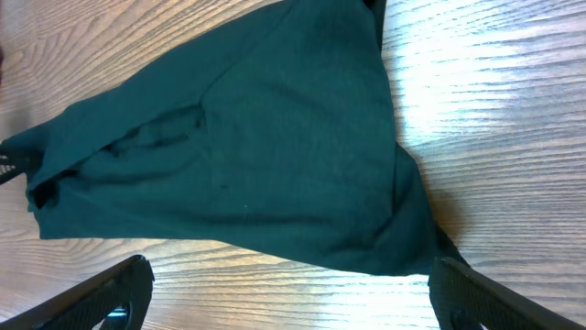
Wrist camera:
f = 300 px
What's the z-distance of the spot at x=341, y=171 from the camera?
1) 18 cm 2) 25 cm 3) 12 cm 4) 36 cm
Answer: 2
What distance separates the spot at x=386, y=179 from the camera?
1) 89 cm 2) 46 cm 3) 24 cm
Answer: 3
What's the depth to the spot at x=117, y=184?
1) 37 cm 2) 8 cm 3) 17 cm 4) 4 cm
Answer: 1
